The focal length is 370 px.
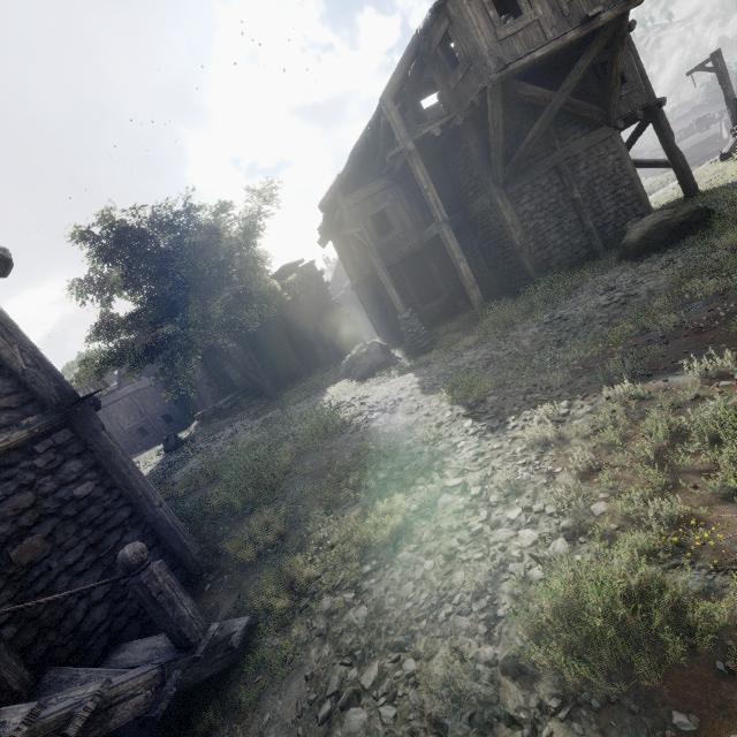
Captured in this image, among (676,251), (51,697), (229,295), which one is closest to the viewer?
(51,697)

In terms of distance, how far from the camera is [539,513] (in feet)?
13.3

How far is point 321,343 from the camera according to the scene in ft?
76.2

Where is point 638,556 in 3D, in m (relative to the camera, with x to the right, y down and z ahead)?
(2.26, 1.57, 3.08)

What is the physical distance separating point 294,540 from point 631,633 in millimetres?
4877

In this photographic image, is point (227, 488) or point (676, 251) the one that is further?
point (676, 251)

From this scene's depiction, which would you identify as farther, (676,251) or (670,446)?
(676,251)

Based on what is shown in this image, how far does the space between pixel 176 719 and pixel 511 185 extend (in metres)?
15.5

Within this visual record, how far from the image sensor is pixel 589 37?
11750 millimetres

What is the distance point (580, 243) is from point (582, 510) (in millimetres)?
12955

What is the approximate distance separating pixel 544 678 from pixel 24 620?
5.87 meters

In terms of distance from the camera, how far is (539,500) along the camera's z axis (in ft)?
13.8

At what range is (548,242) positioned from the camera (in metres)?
13.5

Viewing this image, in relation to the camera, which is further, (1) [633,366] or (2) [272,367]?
(2) [272,367]

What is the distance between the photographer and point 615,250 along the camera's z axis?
1245 cm

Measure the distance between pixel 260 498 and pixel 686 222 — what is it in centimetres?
1321

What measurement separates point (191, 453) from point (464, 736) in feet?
50.6

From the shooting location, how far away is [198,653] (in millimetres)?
3922

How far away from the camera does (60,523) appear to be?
523 cm

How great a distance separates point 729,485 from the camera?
3.23 meters

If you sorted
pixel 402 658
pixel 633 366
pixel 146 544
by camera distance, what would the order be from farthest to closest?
pixel 146 544, pixel 633 366, pixel 402 658

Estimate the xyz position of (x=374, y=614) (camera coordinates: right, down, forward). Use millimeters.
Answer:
(68, 2637, 3953)

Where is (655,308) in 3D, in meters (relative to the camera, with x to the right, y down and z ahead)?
(5.62, -1.18, 7.20)
